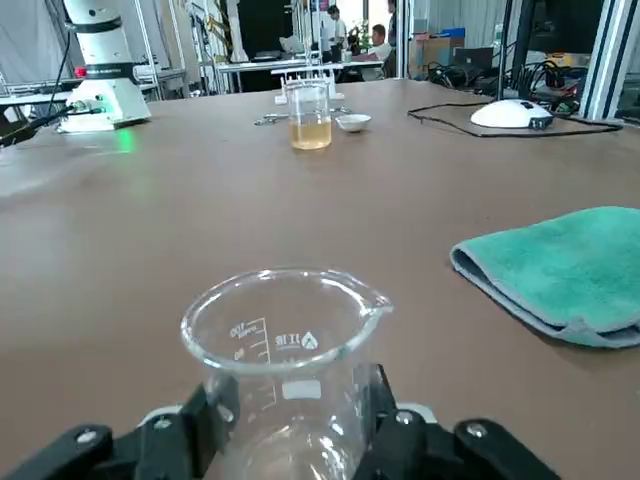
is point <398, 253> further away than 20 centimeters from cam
Yes
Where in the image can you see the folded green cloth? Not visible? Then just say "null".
<560, 265>
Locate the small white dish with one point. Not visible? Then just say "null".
<351, 121>
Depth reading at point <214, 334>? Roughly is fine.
13 centimeters
